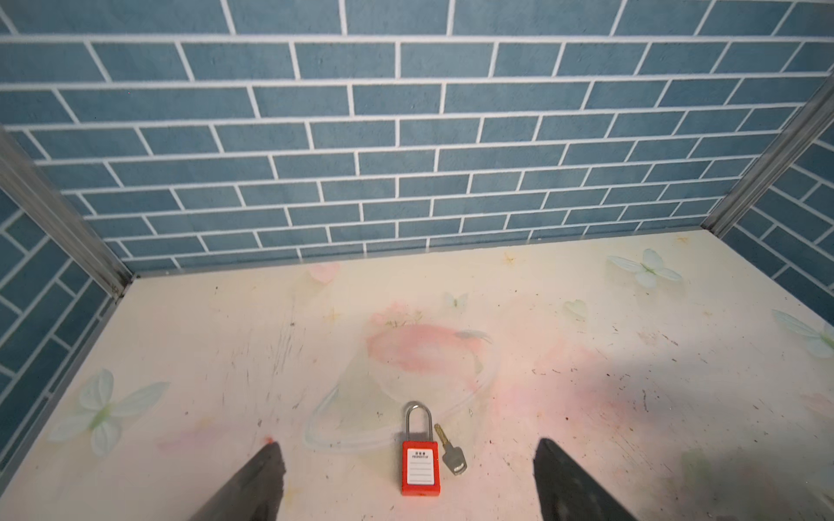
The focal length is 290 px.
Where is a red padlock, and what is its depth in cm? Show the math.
Location: (421, 469)
Endpoints: (402, 448), (438, 448)
Size in pixels = 438 - 402 = 36 px
Real size: about 3.8 cm
Depth = focal length * real size / size in pixels = 290 * 3.8 / 36 = 30.6 cm
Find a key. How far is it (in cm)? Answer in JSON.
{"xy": [453, 454], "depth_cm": 33.0}
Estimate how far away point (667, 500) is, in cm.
30.7
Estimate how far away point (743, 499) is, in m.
0.310
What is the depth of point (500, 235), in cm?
59.9
